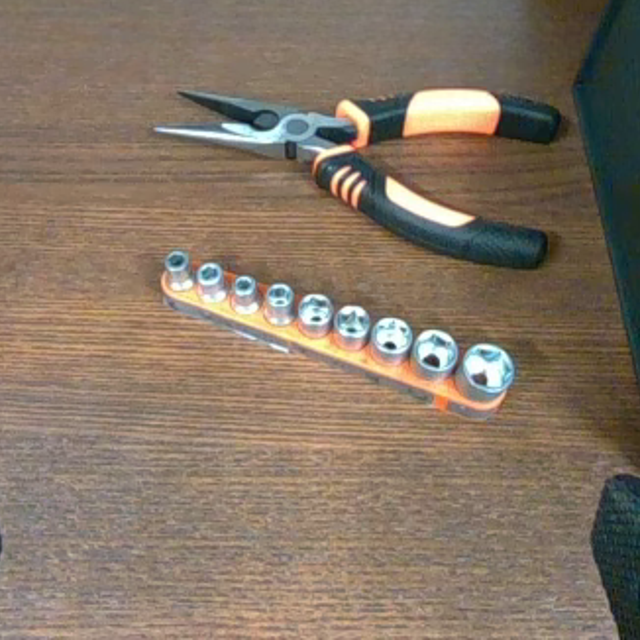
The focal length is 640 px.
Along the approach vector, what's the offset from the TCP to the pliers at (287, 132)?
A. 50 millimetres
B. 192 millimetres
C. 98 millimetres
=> B.
